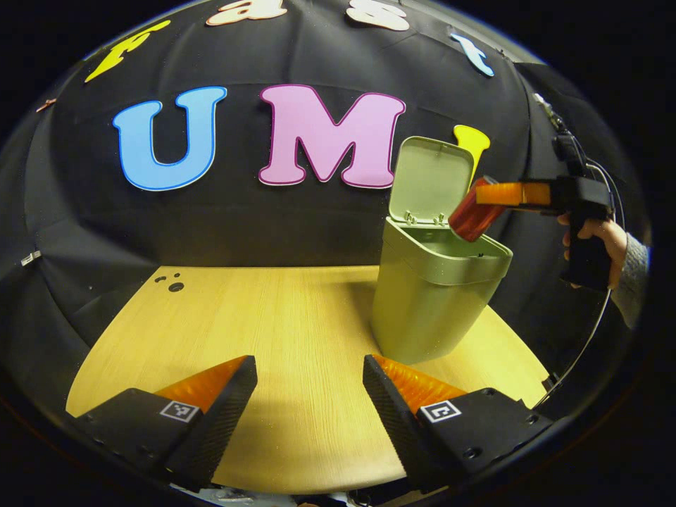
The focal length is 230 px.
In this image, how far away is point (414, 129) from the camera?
19.44 inches

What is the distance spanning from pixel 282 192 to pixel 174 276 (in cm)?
45.4

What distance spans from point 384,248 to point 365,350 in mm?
233

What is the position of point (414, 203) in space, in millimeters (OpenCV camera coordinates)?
(157, -114, 429)

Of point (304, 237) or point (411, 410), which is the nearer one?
point (411, 410)

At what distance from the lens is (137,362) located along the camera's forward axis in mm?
261

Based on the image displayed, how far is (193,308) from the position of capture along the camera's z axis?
461 millimetres

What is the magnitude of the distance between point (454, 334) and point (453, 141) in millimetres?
580

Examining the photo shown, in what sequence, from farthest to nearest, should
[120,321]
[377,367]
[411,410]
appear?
[120,321]
[377,367]
[411,410]

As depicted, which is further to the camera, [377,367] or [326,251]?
[326,251]

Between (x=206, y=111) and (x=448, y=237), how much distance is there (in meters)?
0.651

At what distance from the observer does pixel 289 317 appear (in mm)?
487

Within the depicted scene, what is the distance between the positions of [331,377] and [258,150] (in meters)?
0.561

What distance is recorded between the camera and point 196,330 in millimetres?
395

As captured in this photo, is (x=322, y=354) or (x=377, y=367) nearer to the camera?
(x=377, y=367)

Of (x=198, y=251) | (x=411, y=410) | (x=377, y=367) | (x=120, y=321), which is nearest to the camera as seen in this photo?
(x=411, y=410)

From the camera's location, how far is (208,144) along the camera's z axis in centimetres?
40.2

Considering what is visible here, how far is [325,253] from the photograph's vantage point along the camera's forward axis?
0.671 meters

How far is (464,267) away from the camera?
0.272 meters

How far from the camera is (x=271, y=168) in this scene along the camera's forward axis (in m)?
0.480

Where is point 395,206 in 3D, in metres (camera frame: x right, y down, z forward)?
(0.115, -0.104, 0.427)

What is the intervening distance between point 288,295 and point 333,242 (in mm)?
214

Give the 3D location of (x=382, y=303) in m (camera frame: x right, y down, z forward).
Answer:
(0.090, 0.110, 0.430)
